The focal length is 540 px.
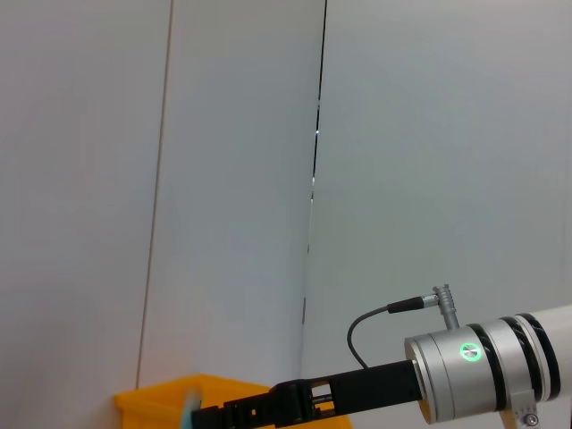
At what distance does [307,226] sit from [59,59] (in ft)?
1.797

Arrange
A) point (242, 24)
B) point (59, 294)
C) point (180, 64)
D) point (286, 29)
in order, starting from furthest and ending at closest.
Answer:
1. point (286, 29)
2. point (242, 24)
3. point (180, 64)
4. point (59, 294)

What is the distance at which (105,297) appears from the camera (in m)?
0.515

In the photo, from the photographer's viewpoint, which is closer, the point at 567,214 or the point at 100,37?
the point at 100,37

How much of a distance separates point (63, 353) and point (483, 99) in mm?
686

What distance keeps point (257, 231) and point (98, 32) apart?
1.181 feet

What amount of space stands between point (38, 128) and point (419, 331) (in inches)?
24.64

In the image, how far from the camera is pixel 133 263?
1.799 ft

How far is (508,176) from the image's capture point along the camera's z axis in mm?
815

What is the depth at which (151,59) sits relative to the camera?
0.562 m

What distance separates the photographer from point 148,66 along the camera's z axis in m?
0.560

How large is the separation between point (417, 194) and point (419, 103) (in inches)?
5.83

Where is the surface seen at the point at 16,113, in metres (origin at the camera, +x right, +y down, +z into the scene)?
(-0.205, -0.081, 0.427)

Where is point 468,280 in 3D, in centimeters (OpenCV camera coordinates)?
(28.3, 9.6, 82.3)

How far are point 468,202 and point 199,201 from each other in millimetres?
427

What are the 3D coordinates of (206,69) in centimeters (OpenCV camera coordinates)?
(-8.8, -17.6, 64.9)

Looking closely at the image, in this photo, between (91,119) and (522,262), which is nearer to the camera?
(91,119)

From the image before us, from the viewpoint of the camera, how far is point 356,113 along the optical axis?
92.3 centimetres

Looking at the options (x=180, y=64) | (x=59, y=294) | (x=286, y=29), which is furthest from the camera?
(x=286, y=29)

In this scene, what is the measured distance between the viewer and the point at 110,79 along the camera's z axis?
1.684ft

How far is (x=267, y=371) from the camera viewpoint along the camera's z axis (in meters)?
0.820

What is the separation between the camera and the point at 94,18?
494 mm

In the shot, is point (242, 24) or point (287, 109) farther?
point (287, 109)
